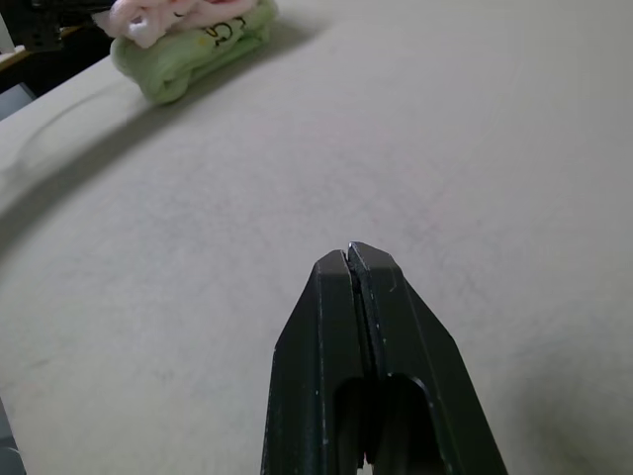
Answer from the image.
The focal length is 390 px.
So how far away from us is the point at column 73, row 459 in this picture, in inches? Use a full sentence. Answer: Along the camera's viewing axis, the point at column 73, row 459 is 6.9 in out.
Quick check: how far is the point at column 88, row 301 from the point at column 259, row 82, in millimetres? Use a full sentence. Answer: Measured point to point, the point at column 88, row 301 and the point at column 259, row 82 are 247 mm apart.
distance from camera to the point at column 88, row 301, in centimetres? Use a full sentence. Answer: The distance between the lens and the point at column 88, row 301 is 23.6 cm.
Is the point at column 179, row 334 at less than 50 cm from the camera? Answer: yes
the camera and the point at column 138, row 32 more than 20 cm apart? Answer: yes
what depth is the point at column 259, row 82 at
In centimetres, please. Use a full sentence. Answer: Measured from the camera, the point at column 259, row 82 is 37.1 cm away.
